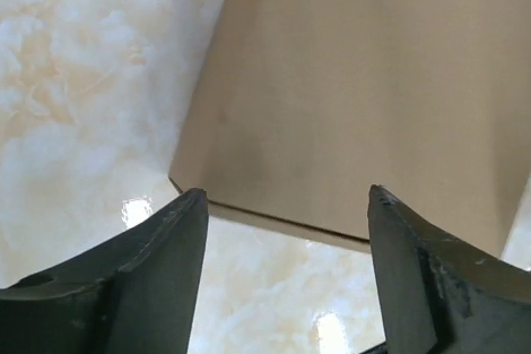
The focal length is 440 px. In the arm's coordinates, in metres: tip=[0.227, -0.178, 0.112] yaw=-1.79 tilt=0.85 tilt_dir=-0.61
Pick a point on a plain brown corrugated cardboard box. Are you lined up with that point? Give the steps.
Plain brown corrugated cardboard box: at (399, 23)
Spot straight below the gripper: (251, 180)
Error right in the picture: about 0.070 m
Error up in the picture: about 0.067 m
Picture right, in the arm's axes = (cos(yaw), sin(yaw)) = (cos(-1.79), sin(-1.79)) = (-0.217, -0.976)
Picture up, in the arm's axes = (-sin(yaw), cos(yaw)) = (0.976, -0.217)
Move = error right * picture right + error up * picture up = 0.070 * (-0.217, -0.976) + 0.067 * (0.976, -0.217) = (0.050, -0.083) m
Goal = tip + move = (0.227, -0.178) + (0.050, -0.083) = (0.277, -0.261) m
Length of the move = sqrt(0.050^2 + (-0.083)^2) = 0.097 m
Lined up (within 0.02 m)? 0.097 >= 0.02, so no
